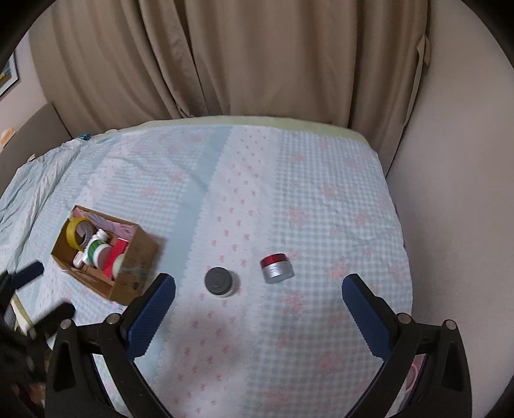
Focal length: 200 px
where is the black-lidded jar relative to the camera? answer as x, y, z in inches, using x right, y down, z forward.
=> (-2.5, 4.3, 13.1)
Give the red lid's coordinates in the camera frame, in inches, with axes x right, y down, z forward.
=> (1.3, 2.8, 13.7)
